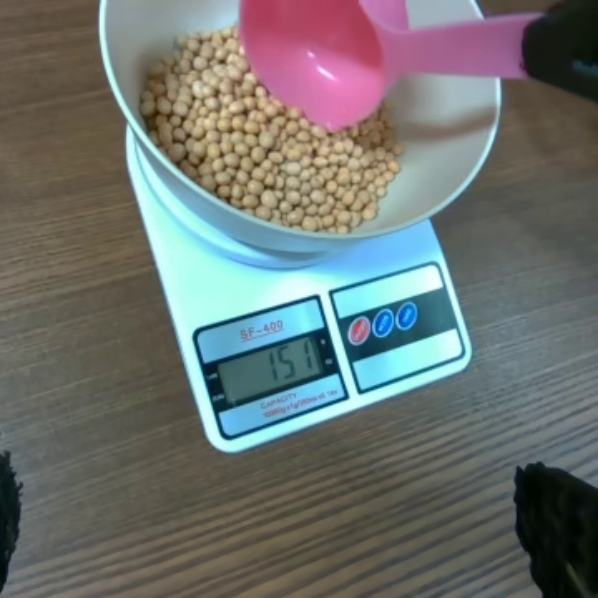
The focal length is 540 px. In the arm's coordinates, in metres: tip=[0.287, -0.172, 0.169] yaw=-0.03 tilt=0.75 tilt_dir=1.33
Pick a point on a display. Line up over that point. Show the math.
Display: at (273, 367)
Spot straight below the gripper: (205, 465)
Gap right in the picture: about 0.031 m
Gap up in the picture: about 0.047 m
Picture right, in the arm's axes = (cos(yaw), sin(yaw)) = (cos(-0.03), sin(-0.03)) = (1.000, -0.030)
Picture up, in the arm's axes = (-sin(yaw), cos(yaw)) = (0.030, 1.000)
Move = gap right * picture right + gap up * picture up = 0.031 * (1.000, -0.030) + 0.047 * (0.030, 1.000) = (0.032, 0.046) m
New position = tip + move = (0.287, -0.172) + (0.032, 0.046) = (0.319, -0.126) m
Length of the move = sqrt(0.032^2 + 0.046^2) = 0.056 m
Already lined up (within 0.02 m)? 0.056 >= 0.02, so no
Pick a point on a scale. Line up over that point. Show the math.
Scale: at (318, 333)
Spot straight below the gripper: (205, 465)
Gap right in the picture: about 0.053 m
Gap up in the picture: about 0.066 m
Picture right, in the arm's axes = (cos(yaw), sin(yaw)) = (cos(-0.03), sin(-0.03)) = (1.000, -0.030)
Picture up, in the arm's axes = (-sin(yaw), cos(yaw)) = (0.030, 1.000)
Move = gap right * picture right + gap up * picture up = 0.053 * (1.000, -0.030) + 0.066 * (0.030, 1.000) = (0.055, 0.064) m
New position = tip + move = (0.287, -0.172) + (0.055, 0.064) = (0.342, -0.108) m
Length of the move = sqrt(0.055^2 + 0.064^2) = 0.084 m
Already lined up (within 0.02 m)? 0.084 >= 0.02, so no
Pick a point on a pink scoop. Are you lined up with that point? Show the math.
Pink scoop: at (333, 49)
Spot straight below the gripper: (205, 465)
Gap right in the picture: about 0.041 m
Gap up in the picture: about 0.177 m
Picture right, in the arm's axes = (cos(yaw), sin(yaw)) = (cos(-0.03), sin(-0.03)) = (1.000, -0.030)
Picture up, in the arm's axes = (-sin(yaw), cos(yaw)) = (0.030, 1.000)
Move = gap right * picture right + gap up * picture up = 0.041 * (1.000, -0.030) + 0.177 * (0.030, 1.000) = (0.046, 0.176) m
New position = tip + move = (0.287, -0.172) + (0.046, 0.176) = (0.333, 0.004) m
Length of the move = sqrt(0.046^2 + 0.176^2) = 0.182 m
Lined up (within 0.02 m)? 0.182 >= 0.02, so no
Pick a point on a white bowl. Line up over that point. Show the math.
White bowl: at (447, 107)
Spot straight below the gripper: (205, 465)
Gap right in the picture: about 0.102 m
Gap up in the picture: about 0.166 m
Picture right, in the arm's axes = (cos(yaw), sin(yaw)) = (cos(-0.03), sin(-0.03)) = (1.000, -0.030)
Picture up, in the arm's axes = (-sin(yaw), cos(yaw)) = (0.030, 1.000)
Move = gap right * picture right + gap up * picture up = 0.102 * (1.000, -0.030) + 0.166 * (0.030, 1.000) = (0.107, 0.163) m
New position = tip + move = (0.287, -0.172) + (0.107, 0.163) = (0.394, -0.009) m
Length of the move = sqrt(0.107^2 + 0.163^2) = 0.195 m
Already lined up (within 0.02 m)? 0.195 >= 0.02, so no
